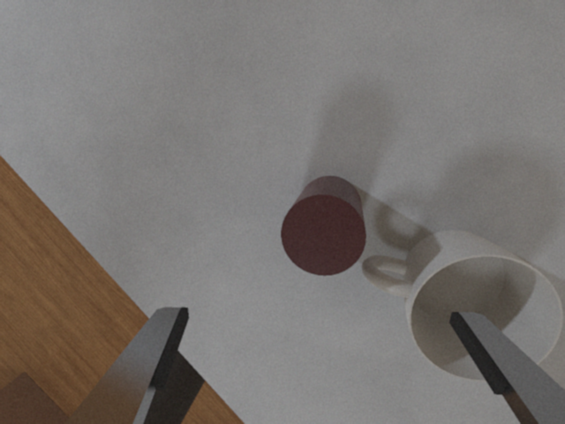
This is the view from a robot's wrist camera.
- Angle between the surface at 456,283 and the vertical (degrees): 90
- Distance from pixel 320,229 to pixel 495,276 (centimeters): 14
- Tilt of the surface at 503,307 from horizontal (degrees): 83
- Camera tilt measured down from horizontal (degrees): 73
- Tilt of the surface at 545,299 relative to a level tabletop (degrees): 87
